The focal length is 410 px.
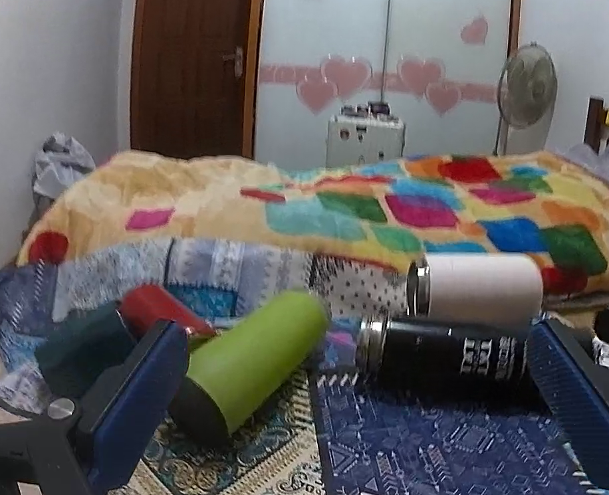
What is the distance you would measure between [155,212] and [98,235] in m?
0.120

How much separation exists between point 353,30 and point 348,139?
0.687 metres

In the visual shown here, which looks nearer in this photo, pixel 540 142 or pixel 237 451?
pixel 237 451

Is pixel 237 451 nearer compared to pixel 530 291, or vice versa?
pixel 237 451

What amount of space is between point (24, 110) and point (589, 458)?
200.0 centimetres

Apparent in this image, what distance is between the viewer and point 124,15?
2337 mm

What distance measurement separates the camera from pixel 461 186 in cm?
106.3

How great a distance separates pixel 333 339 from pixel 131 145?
2773 mm

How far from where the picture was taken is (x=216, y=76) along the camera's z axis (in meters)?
2.576

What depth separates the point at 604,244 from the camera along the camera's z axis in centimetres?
78.3

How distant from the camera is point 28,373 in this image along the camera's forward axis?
30.7 cm

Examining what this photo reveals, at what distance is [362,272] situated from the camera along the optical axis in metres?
0.659

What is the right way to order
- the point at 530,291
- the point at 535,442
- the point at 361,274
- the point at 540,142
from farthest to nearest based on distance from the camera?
the point at 540,142 > the point at 361,274 > the point at 530,291 > the point at 535,442

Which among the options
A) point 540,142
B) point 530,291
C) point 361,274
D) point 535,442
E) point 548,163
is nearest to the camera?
point 535,442

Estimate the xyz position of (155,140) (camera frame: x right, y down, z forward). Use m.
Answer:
(-1.088, -0.736, 2.730)

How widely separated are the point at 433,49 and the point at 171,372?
2.340 metres

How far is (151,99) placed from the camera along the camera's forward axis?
2614mm

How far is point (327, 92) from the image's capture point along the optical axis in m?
2.102

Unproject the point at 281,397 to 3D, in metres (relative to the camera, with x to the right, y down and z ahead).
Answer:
(-0.022, 0.127, 0.330)

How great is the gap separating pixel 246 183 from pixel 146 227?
362mm

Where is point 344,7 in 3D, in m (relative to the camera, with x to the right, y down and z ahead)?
(0.182, -1.283, 1.920)

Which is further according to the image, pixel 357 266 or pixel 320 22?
pixel 320 22

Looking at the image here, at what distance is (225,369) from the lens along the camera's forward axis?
275mm
